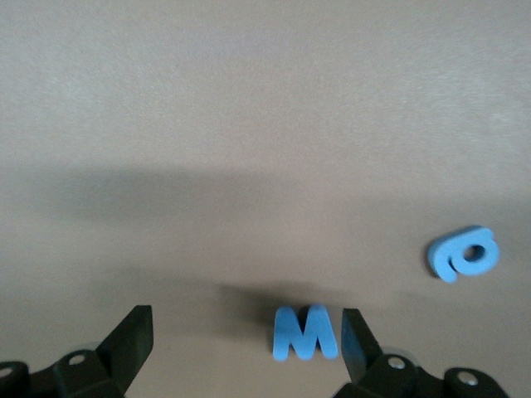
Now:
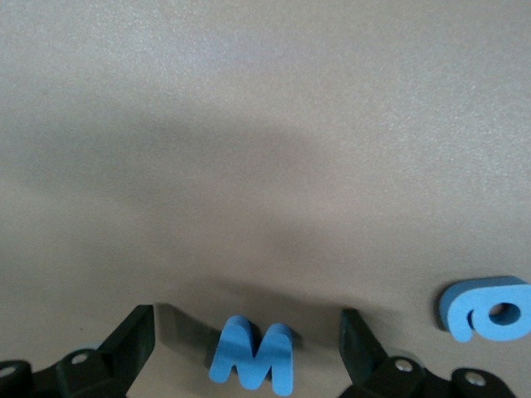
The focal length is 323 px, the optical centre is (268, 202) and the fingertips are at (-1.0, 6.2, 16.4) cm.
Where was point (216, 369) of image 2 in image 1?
[277, 350]
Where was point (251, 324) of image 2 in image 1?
[295, 309]
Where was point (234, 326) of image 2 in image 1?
[283, 314]
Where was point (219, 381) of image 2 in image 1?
[282, 359]
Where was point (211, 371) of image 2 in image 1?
[275, 353]
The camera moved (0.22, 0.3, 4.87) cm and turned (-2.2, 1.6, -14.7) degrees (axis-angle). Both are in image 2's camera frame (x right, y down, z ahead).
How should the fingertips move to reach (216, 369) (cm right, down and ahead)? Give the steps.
Same point in image 1: (277, 350)
Lens distortion: small
Without the rotation = (277, 350) rotated by (2.2, -1.6, 14.7) degrees = (232, 332)
Parallax in y = 332 - 369 = -37 px
Pixels from centre = 332 - 202 = 130 px
Depth = (focal length * move down - pixels from centre * move ahead) / parallax = (323 * 0.3 - 130 * 4.87) / (-37) = (96.9 - 633.1) / (-37) = -536.2 / (-37) = 14.5 cm
Right of the camera = (x - centre x) * depth / focal length = (216 - 268) * 14.5 / 323 = -2.3 cm
Down from the camera = (y - centre y) * depth / focal length = (369 - 202) * 14.5 / 323 = 7.5 cm
Offset = (right, down, depth) - fingertips = (-2.3, 7.5, 14.5) - (-1.0, 6.2, 16.4) = (-1.3, 1.3, -1.9) cm
Between the fingers? maybe
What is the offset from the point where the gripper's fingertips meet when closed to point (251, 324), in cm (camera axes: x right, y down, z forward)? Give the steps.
Same point in image 1: (295, 309)
Lens distortion: small
Without the rotation = (295, 309) rotated by (2.2, -1.6, 14.7) degrees = (260, 298)
Parallax in y = 298 - 324 = -26 px
Pixels from centre = 298 - 202 = 96 px
Depth = (focal length * move down - pixels from centre * move ahead) / parallax = (323 * 0.3 - 96 * 4.87) / (-26) = (96.9 - 467.52) / (-26) = -370.62 / (-26) = 14.3 cm
Right of the camera = (x - centre x) * depth / focal length = (251 - 268) * 14.3 / 323 = -0.8 cm
Down from the camera = (y - centre y) * depth / focal length = (324 - 202) * 14.3 / 323 = 5.4 cm
Offset = (right, down, depth) - fingertips = (-0.8, 5.4, 14.3) - (-1.0, 6.2, 16.4) = (0.2, -0.8, -2.1) cm
Between the fingers? yes
